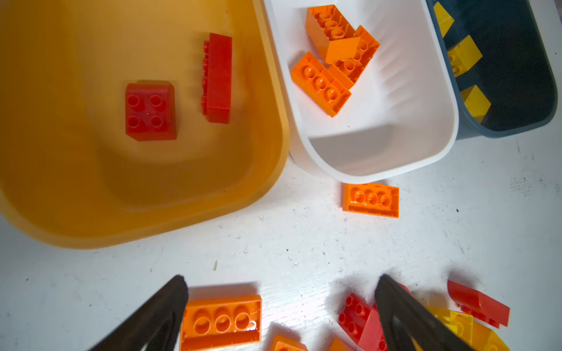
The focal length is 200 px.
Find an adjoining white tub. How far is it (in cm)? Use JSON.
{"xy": [391, 132], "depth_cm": 23.8}
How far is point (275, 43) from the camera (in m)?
0.146
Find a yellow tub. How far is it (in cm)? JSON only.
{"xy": [94, 189], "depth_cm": 15.6}
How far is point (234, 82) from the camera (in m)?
0.200
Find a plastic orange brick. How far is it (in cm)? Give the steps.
Position in the image: (311, 76)
Edge pixels: (298, 63), (342, 106)
Span in the image = √((342 - 298)² + (106 - 63)²) = 62 px
True span ≈ 6.4 cm
Depth = focal length × true span / span in the image = 200 × 6.4 / 62 = 20.6 cm
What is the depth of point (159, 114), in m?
0.161
